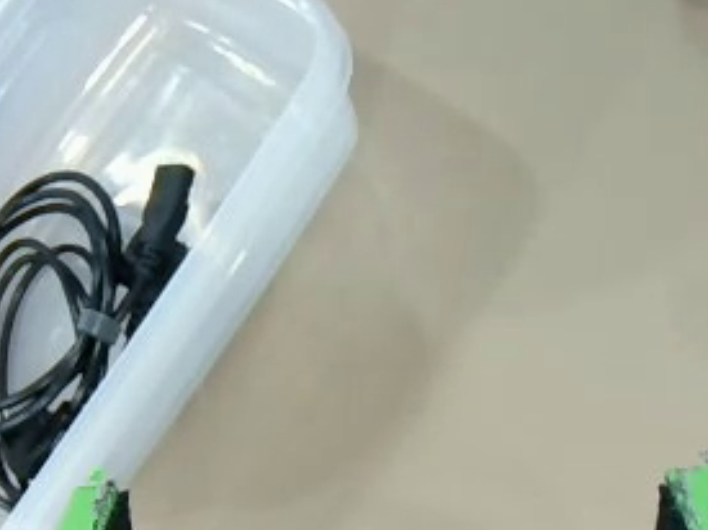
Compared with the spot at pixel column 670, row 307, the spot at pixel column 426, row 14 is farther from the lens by 2.8 inches.
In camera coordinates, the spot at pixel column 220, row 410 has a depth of 19.8 inches.
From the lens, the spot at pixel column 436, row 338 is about 18.8 inches away.
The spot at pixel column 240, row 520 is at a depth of 19.1 inches.
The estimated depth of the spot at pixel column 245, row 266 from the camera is 17.6 inches.
